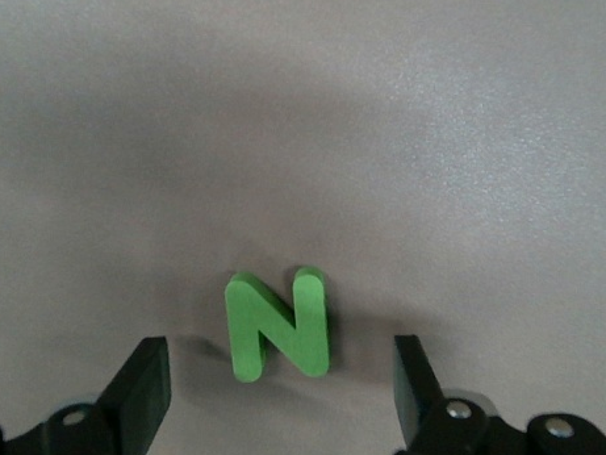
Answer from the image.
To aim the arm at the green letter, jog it 0.006 meters to the left and 0.018 meters up.
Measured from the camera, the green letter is 0.151 meters away.
